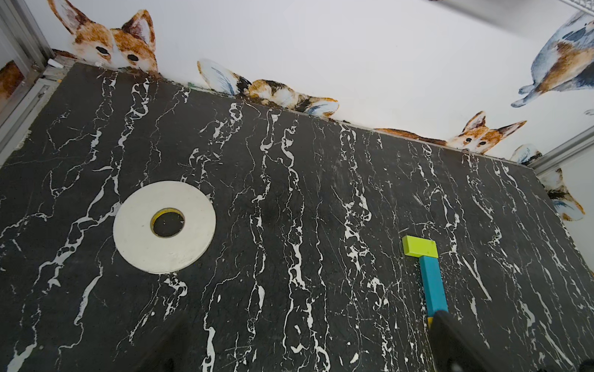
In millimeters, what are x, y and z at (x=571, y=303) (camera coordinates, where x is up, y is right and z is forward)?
(-219, 545, 464)

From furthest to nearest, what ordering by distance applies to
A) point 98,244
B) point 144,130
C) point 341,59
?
point 341,59 → point 144,130 → point 98,244

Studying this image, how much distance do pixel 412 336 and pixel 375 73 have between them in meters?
0.432

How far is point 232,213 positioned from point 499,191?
2.029 feet

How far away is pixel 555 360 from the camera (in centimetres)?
40.0

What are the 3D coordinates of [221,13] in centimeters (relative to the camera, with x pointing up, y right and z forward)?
(26.0, -12.0, 40.6)

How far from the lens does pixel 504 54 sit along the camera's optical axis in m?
0.438

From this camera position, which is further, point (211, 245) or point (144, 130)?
point (144, 130)

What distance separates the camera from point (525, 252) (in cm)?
49.8

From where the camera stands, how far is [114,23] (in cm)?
42.5

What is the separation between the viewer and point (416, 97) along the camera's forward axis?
1.698 feet

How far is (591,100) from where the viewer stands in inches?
20.13

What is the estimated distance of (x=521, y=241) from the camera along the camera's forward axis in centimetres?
51.1

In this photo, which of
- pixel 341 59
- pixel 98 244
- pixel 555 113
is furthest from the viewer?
pixel 555 113

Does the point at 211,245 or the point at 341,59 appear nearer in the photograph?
the point at 211,245

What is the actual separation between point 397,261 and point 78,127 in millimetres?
538

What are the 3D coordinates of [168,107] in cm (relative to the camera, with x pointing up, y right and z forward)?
(12.8, -22.4, 45.0)

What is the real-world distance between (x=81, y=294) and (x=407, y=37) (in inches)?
22.72

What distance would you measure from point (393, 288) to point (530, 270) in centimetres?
33.0

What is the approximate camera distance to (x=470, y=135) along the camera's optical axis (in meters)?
0.600

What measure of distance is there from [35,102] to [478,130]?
2.850ft

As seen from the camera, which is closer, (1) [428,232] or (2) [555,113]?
(1) [428,232]

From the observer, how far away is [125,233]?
0.329 m
